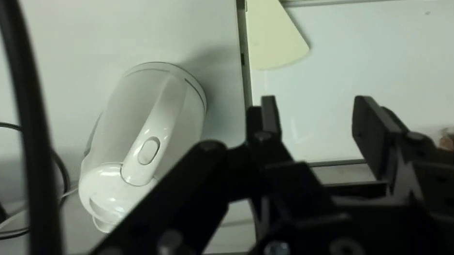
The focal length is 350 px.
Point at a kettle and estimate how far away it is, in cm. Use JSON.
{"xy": [147, 130], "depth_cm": 39.2}
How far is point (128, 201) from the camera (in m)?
0.421
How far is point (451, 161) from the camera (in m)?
0.124
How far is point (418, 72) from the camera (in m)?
0.439
